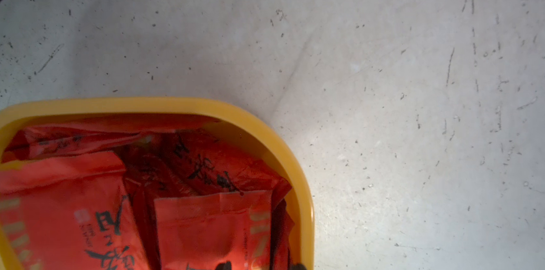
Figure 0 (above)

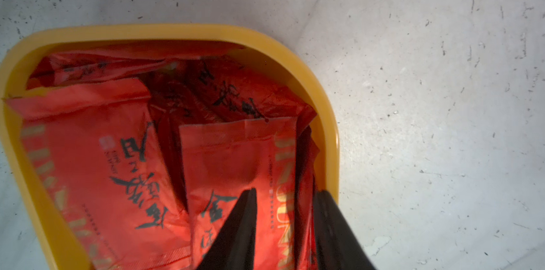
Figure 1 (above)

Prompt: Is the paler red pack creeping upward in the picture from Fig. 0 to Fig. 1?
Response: yes

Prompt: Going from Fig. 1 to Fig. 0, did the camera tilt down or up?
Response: up

